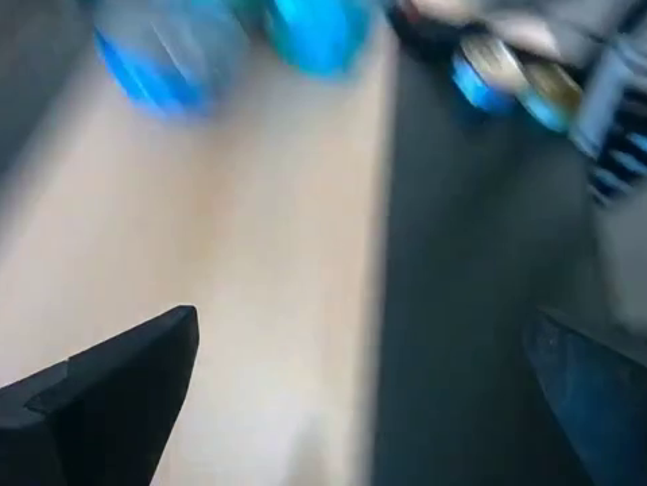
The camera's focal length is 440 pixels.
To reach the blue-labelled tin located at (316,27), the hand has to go left.
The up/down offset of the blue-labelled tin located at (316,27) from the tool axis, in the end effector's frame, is 97 millimetres up.
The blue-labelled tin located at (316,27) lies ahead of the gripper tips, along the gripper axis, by 251 millimetres.
